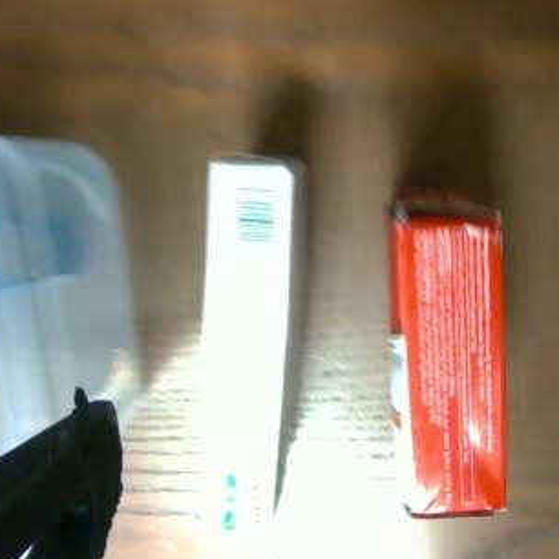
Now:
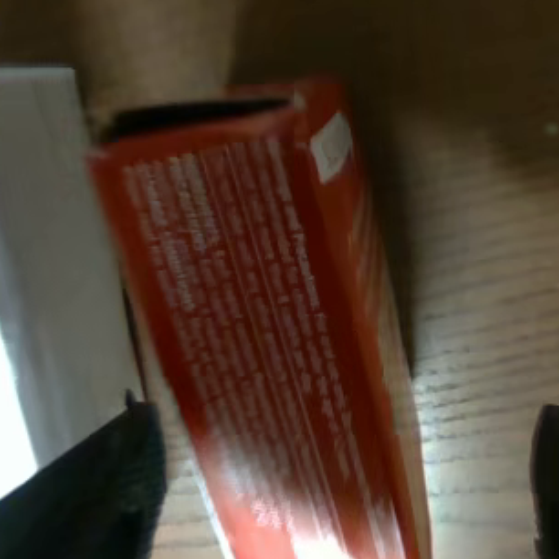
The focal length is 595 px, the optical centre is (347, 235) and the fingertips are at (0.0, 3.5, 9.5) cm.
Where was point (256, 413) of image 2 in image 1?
[445, 359]
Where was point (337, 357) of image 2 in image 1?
[491, 335]
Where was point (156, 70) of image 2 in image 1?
[355, 169]
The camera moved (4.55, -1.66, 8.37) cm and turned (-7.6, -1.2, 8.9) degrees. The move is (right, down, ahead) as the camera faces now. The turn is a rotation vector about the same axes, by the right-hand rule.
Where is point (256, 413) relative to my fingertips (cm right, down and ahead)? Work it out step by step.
Match in image 1: (445, 359)
Lens distortion: small
Corrected for the turn = (445, 359) rotated by (7.6, 1.2, -8.9) degrees = (468, 262)
Disparity in x = 468 − 256 = 212 px
Pixels from centre = 468 − 347 = 121 px
Depth = (focal length × move right − pixels from centre × move ahead) ÷ disparity = (595 × 4.55 − 121 × 8.37) ÷ 212 = (2707.25 − 1012.77) ÷ 212 = 1694.48 ÷ 212 = 8.0 cm
Right of the camera = (x − centre x) × depth ÷ focal length = (256 − 347) × 8.0 ÷ 595 = -1.2 cm
Down from the camera = (y − centre y) × depth ÷ focal length = (413 − 235) × 8.0 ÷ 595 = 2.4 cm
From the fingertips = (right, down, depth) − fingertips = (-1.2, 2.4, 8.0) − (0.0, 3.5, 9.5) = (-1.2, -1.1, -1.5) cm
Between the fingers? maybe
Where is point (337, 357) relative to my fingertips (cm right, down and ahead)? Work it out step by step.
Match in image 1: (491, 335)
Lens distortion: small
Corrected for the turn = (491, 335) rotated by (7.6, 1.2, -8.9) degrees = (510, 232)
Disparity in x = 510 − 337 = 173 px
Pixels from centre = 510 − 347 = 163 px
Depth = (focal length × move right − pixels from centre × move ahead) ÷ disparity = (595 × 4.55 − 163 × 8.37) ÷ 173 = (2707.25 − 1364.31) ÷ 173 = 1342.94 ÷ 173 = 7.8 cm
Right of the camera = (x − centre x) × depth ÷ focal length = (337 − 347) × 7.8 ÷ 595 = -0.1 cm
Down from the camera = (y − centre y) × depth ÷ focal length = (357 − 235) × 7.8 ÷ 595 = 1.6 cm
From the fingertips = (right, down, depth) − fingertips = (-0.1, 1.6, 7.8) − (0.0, 3.5, 9.5) = (-0.1, -1.9, -1.7) cm
Between the fingers? no
